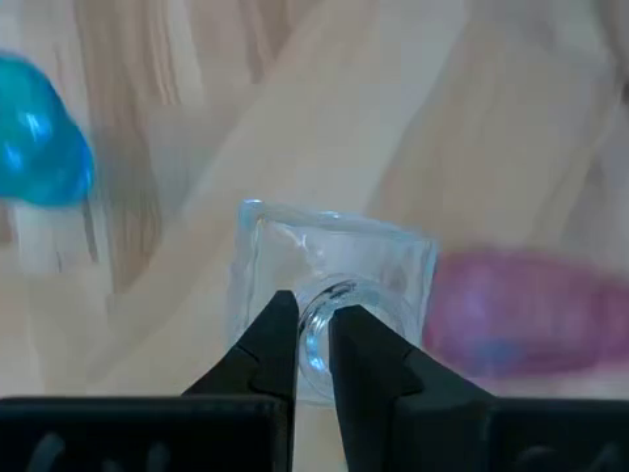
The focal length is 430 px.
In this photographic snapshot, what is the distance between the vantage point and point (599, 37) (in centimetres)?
35.0

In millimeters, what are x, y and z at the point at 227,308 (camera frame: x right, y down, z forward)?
(-47, 39, 224)

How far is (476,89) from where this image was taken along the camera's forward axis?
273 millimetres

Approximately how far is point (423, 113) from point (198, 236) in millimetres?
153

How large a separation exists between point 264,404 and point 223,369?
0.032 m

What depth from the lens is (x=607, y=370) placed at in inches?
12.14

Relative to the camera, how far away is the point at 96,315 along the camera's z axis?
0.252 meters

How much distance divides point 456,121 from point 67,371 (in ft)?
0.926

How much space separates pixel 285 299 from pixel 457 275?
0.176 m

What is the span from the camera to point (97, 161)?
10.46 inches

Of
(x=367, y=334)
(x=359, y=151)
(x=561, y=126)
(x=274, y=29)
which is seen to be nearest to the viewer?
(x=367, y=334)

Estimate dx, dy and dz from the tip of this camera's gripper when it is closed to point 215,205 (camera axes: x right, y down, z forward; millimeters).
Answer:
(-56, -37, 122)

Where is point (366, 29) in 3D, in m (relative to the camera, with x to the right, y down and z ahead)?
(0.031, -0.127, 0.264)

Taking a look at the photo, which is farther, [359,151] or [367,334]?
[359,151]

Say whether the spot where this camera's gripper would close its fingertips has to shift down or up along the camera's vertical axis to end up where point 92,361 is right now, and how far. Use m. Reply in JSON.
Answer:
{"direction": "down", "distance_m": 0.057}

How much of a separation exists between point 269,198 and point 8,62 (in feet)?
0.463

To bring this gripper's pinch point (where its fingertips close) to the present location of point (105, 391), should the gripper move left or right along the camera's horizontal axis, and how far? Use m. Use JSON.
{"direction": "left", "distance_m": 0.108}

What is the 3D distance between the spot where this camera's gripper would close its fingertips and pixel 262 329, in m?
0.031

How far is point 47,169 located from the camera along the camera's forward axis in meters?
0.208

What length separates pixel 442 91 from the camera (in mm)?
268

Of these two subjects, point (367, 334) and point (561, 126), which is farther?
point (561, 126)

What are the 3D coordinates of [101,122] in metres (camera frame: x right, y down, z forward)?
(-0.141, -0.075, 0.270)

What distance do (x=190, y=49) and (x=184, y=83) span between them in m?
0.026

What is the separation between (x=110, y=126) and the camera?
27.1 centimetres

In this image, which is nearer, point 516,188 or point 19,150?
point 19,150

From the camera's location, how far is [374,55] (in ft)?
0.862

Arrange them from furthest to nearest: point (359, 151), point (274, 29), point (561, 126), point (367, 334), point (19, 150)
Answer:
point (274, 29)
point (561, 126)
point (359, 151)
point (19, 150)
point (367, 334)
